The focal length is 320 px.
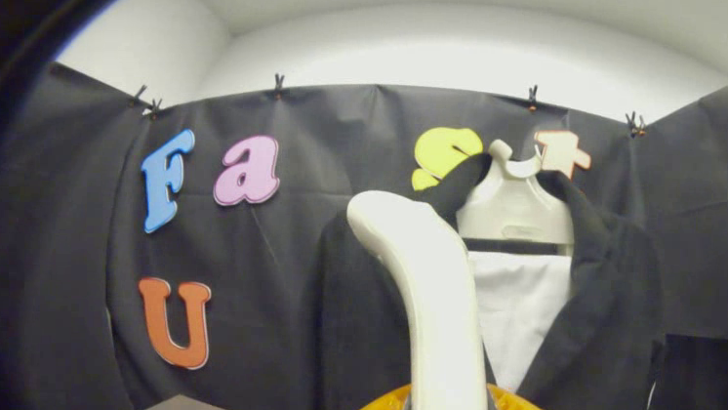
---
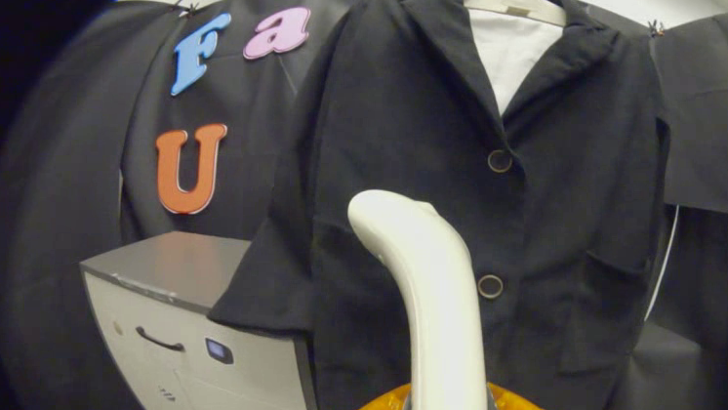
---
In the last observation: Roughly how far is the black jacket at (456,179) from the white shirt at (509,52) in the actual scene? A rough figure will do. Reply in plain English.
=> ~185 millimetres
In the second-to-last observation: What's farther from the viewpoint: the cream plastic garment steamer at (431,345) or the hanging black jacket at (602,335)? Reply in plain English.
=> I'd go with the hanging black jacket.
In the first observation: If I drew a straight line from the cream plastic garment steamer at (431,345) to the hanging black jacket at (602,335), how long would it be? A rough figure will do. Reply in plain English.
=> 232 millimetres or so.
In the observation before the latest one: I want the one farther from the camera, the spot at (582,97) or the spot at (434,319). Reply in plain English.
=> The spot at (582,97) is farther.
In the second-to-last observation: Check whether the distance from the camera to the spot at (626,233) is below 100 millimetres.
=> no
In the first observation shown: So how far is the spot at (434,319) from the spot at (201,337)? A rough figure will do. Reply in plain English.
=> The distance is about 822 millimetres.
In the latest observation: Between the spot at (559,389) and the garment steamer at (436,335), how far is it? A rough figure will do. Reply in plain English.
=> About 245 millimetres.
